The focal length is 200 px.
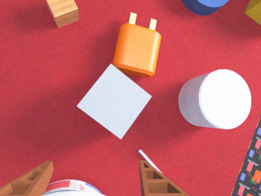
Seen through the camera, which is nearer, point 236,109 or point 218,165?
point 236,109

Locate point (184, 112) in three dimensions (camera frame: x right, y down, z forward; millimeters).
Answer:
(57, 15, 212)

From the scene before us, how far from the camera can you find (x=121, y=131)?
0.161 metres

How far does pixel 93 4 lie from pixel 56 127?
0.132 meters

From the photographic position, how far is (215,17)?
9.46 inches

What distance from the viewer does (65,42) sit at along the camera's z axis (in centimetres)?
19.9

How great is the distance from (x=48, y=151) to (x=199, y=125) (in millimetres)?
152

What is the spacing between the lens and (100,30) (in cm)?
20.8

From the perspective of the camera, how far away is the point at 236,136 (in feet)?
0.768

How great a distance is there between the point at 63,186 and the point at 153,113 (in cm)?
11.0

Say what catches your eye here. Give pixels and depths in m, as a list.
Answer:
- block [114,101]: 0.161 m
- charger [137,48]: 0.192 m
- cylinder [215,100]: 0.182 m

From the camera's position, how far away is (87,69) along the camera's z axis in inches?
7.95

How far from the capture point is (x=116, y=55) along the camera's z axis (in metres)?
0.192

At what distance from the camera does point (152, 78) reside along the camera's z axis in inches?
8.54

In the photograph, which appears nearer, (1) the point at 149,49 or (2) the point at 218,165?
(1) the point at 149,49

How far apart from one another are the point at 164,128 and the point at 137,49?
88 millimetres

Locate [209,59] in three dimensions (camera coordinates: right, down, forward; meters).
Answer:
(0.093, -0.045, 0.234)
